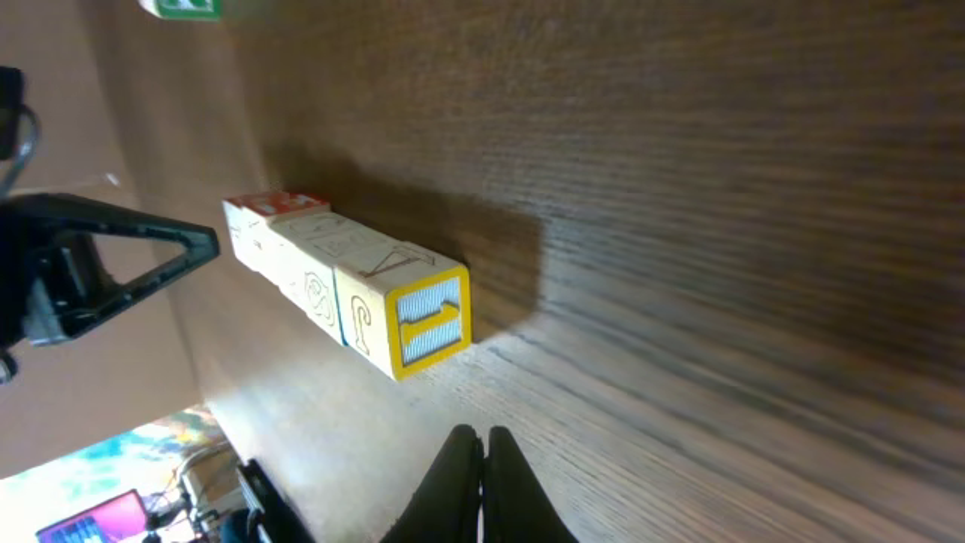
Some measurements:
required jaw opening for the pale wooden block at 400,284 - 4.1 cm
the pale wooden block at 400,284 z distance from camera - 13.8 cm
